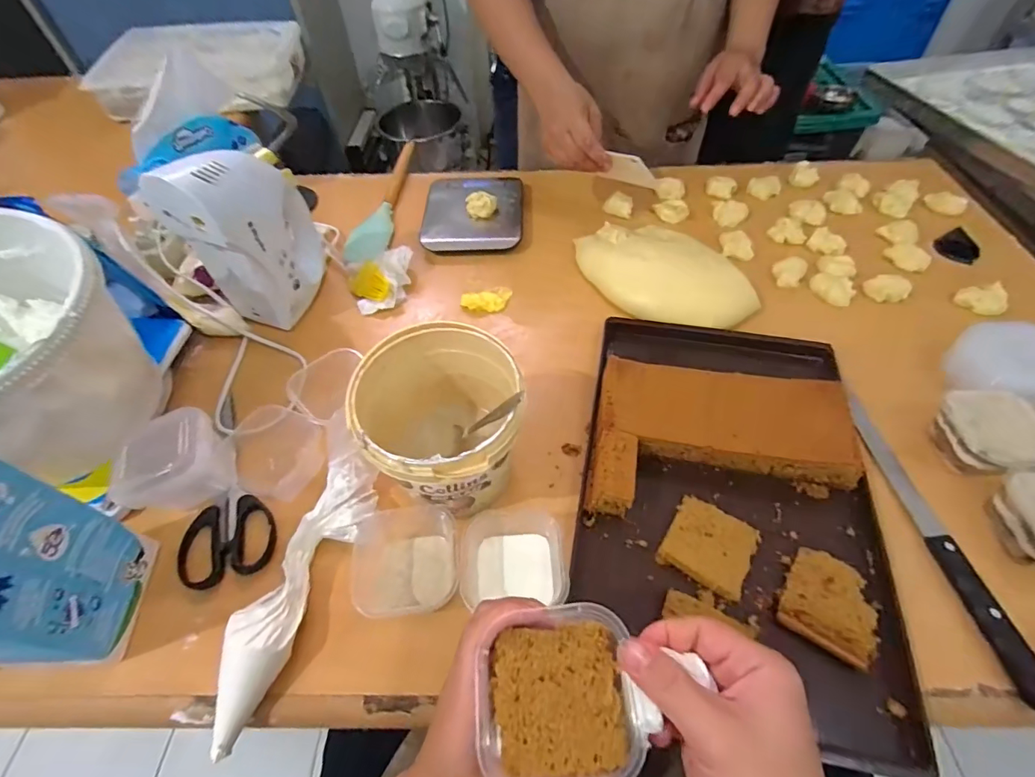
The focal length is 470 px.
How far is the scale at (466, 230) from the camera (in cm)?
67.3
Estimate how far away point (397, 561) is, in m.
0.36
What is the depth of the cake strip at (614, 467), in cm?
40.9
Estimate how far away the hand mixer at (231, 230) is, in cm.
51.3
